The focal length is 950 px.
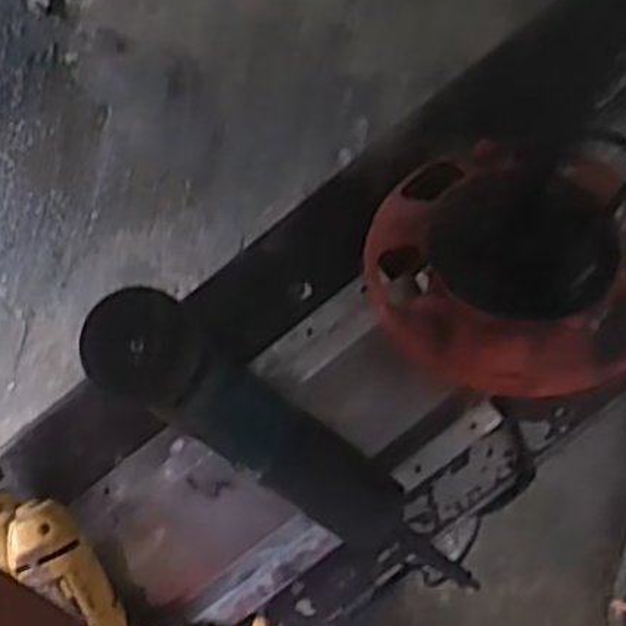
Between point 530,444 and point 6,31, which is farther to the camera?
point 6,31

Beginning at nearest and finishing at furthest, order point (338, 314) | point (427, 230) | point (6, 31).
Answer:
1. point (427, 230)
2. point (338, 314)
3. point (6, 31)

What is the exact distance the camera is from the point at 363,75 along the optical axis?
4.075 feet

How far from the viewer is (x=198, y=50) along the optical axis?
1224 mm

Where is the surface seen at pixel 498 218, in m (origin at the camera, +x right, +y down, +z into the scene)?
(0.130, -0.065, 0.726)

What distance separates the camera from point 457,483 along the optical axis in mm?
740

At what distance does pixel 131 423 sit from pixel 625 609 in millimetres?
795

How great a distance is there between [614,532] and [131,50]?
2.805 ft

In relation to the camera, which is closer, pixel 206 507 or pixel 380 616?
pixel 206 507

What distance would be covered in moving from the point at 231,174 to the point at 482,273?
0.592 metres

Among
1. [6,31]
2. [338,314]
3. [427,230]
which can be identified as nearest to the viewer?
[427,230]

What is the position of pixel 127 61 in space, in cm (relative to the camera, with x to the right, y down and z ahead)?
(-23.6, -31.1, 121.9)

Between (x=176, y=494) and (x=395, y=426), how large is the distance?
7.12 inches

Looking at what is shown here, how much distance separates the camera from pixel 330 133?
1.236m

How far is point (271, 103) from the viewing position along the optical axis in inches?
48.43

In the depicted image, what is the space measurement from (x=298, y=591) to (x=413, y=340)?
0.225 metres

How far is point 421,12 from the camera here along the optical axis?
1.240 metres

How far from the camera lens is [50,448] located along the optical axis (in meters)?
0.722

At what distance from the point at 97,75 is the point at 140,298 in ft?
2.102

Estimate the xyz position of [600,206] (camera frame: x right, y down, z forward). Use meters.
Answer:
(0.175, -0.063, 0.637)

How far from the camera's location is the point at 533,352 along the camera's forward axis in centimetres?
65.2

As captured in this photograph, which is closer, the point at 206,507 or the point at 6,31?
the point at 206,507

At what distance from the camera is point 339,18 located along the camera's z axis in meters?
1.240
